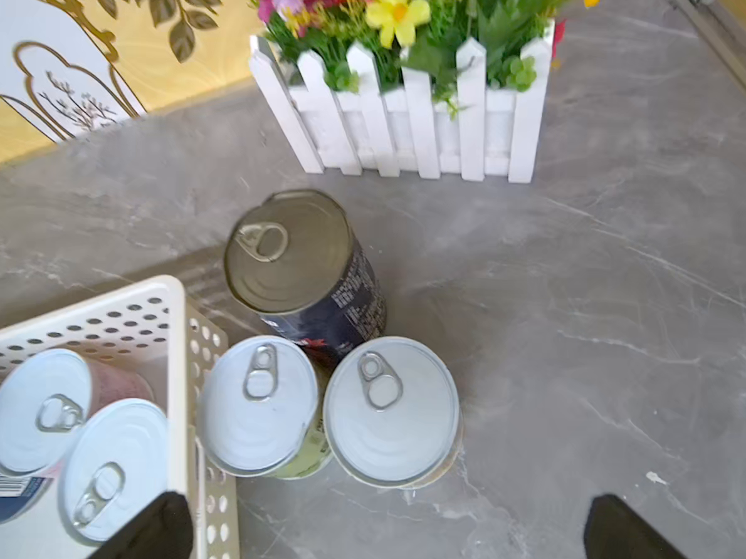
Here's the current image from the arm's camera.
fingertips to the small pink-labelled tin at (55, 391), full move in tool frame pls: Left: 214 millimetres / down: 99 millimetres / forward: 152 millimetres.
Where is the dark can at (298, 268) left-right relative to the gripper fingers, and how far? Left: 45 millimetres.
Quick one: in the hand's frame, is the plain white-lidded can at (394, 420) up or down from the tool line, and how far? Down: 80 millimetres.
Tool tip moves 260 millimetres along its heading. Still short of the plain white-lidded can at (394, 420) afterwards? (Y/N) N.
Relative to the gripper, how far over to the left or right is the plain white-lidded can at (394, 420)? Right: 6 millimetres.
